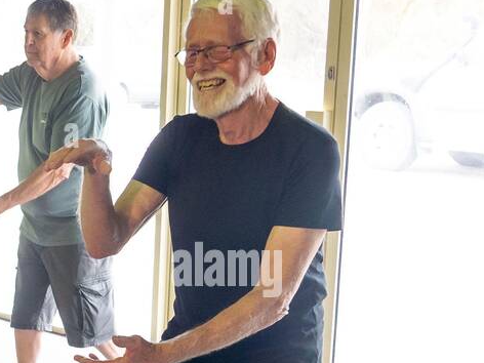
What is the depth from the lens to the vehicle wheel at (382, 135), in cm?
529.3
